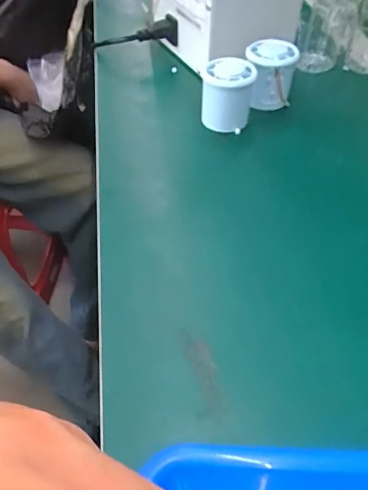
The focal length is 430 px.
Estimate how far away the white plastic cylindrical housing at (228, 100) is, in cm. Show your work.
Endpoints: (228, 56), (228, 133)
Physical size ≈ 8.4 cm
Size in pixels = 133 - 56 = 77 px
Distance from the camera = focal length × physical size / size in pixels = 430 × 8.4 / 77 = 46.9 cm
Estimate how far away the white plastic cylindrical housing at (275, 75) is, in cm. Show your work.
Endpoints: (271, 38), (271, 111)
Physical size ≈ 8.3 cm
Size in pixels = 111 - 38 = 73 px
Distance from the camera = focal length × physical size / size in pixels = 430 × 8.3 / 73 = 48.9 cm
